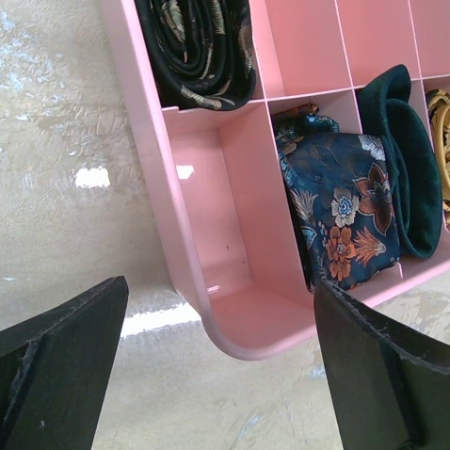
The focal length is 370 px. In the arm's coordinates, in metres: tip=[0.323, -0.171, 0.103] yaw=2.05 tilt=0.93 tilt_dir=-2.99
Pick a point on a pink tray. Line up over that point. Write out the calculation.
Pink tray: at (209, 162)
Where the gripper would land: (175, 271)
Error right in the picture: about 0.027 m
Error up in the picture: about 0.069 m
Picture right, in the arm's axes = (cos(yaw), sin(yaw)) = (cos(2.05), sin(2.05)) = (-0.461, 0.887)
Picture up, in the arm's axes = (-sin(yaw), cos(yaw)) = (-0.887, -0.461)
Move = error right * picture right + error up * picture up = 0.027 * (-0.461, 0.887) + 0.069 * (-0.887, -0.461) = (-0.074, -0.008) m
Target = tip + move = (0.323, -0.171) + (-0.074, -0.008) = (0.249, -0.179) m
Distance to move = sqrt((-0.074)^2 + (-0.008)^2) = 0.074 m
Lined up to begin with (within 0.02 m)? 0.074 >= 0.02, so no
